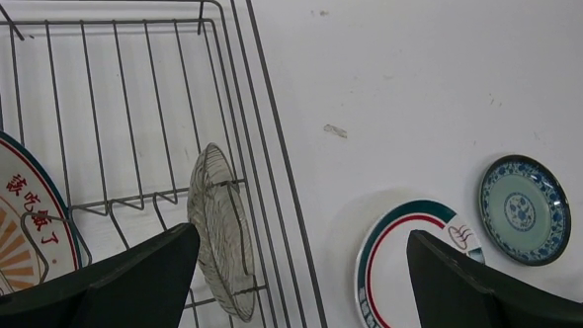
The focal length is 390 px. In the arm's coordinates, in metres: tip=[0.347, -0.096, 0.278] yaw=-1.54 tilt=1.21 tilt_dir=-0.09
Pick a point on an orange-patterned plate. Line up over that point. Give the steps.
Orange-patterned plate: at (27, 190)
Where the gripper would land: (229, 284)
Error right in the picture ~ -0.169 m
Error up in the picture ~ 0.061 m
Picture right, in the arm's axes = (cos(yaw), sin(yaw)) = (cos(-1.54), sin(-1.54)) = (0.031, -1.000)
Picture up, in the arm's axes = (-sin(yaw), cos(yaw)) = (1.000, 0.031)
Move = error right * picture right + error up * picture up = -0.169 * (0.031, -1.000) + 0.061 * (1.000, 0.031) = (0.056, 0.171) m
Goal = tip + move = (0.347, -0.096) + (0.056, 0.171) = (0.403, 0.075) m
Distance to move = sqrt(0.056**2 + 0.171**2) = 0.180 m
Lined up to begin with (within 0.02 m)? 0.180 >= 0.02, so no
